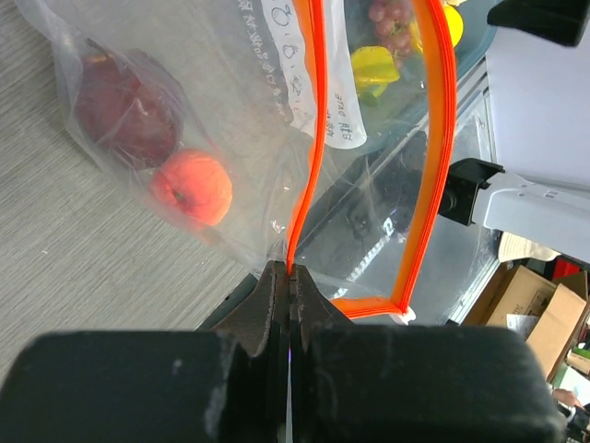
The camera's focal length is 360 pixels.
Pixel [350, 264] further away than the dark red fruit seen at [125, 109]?

yep

Who's closer to the camera, pixel [445, 363] or pixel [451, 316]?

pixel [445, 363]

The dark red fruit seen at [125, 109] is how far from pixel [181, 255]?

19.1 centimeters

What's the distance to pixel [408, 159] from the camera position?

57.2 centimeters

Can you estimate how far pixel [408, 159] is from pixel [445, 363]?

57.6 centimeters

Of the two, pixel [294, 300] and pixel [112, 24], which one is farther back?

pixel [112, 24]

How far does pixel [181, 255] lie from the point of view of this shot?

37.1 centimeters

